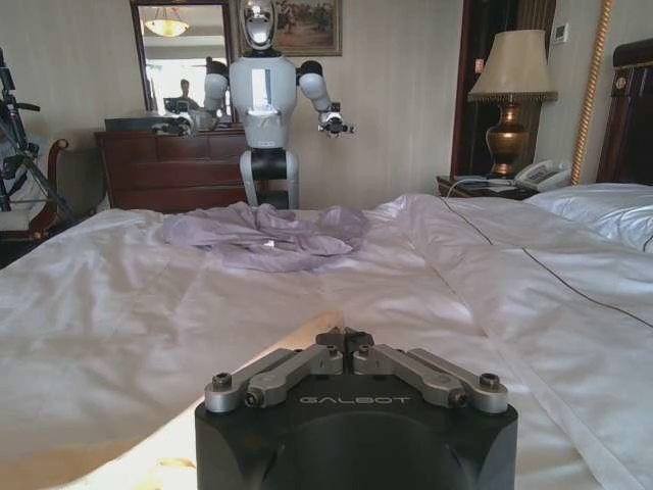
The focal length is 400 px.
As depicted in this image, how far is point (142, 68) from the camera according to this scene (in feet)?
9.813

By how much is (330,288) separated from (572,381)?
46.8 centimetres

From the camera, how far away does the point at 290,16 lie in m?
3.005

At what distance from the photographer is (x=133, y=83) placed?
3.035 metres

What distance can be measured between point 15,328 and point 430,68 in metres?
3.295

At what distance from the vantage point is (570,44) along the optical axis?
195.0 cm

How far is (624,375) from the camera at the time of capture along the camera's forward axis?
0.459 meters

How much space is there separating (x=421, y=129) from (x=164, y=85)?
208.3cm

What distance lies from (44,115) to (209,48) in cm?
139.8

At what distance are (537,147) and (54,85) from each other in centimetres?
341.2

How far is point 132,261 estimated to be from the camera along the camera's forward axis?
39.38 inches

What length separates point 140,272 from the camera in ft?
3.052

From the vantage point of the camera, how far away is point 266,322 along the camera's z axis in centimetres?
69.5

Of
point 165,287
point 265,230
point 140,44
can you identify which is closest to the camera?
point 165,287

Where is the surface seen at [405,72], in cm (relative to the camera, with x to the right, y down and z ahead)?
(67.1, -141.1, 321.3)

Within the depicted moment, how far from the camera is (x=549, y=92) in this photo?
1941mm

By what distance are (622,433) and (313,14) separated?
3.286 m

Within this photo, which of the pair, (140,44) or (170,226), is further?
(140,44)

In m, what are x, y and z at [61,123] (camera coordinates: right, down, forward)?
(-2.036, -0.976, 3.094)

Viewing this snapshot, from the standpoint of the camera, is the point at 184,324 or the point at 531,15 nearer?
the point at 184,324

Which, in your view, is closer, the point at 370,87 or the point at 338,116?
the point at 338,116

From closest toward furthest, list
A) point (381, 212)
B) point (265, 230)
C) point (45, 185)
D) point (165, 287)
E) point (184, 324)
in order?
point (184, 324) < point (165, 287) < point (265, 230) < point (381, 212) < point (45, 185)

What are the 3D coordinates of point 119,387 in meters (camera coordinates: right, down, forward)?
(-0.271, 0.187, 0.530)
